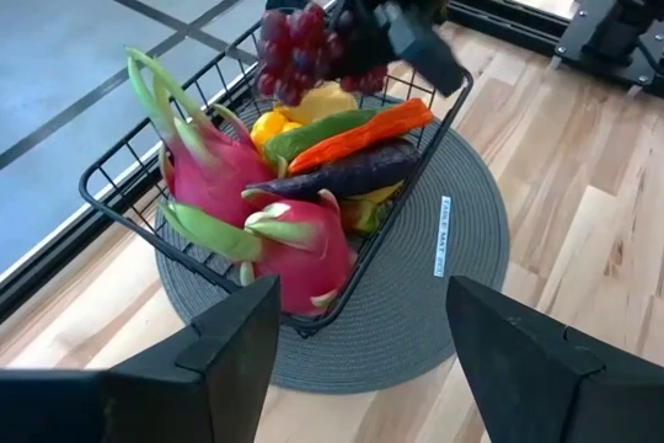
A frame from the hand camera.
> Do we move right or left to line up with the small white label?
Right.
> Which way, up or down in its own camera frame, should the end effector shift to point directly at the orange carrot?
Up.
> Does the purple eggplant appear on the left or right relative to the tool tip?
Left.
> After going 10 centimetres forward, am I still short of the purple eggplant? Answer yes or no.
Yes.
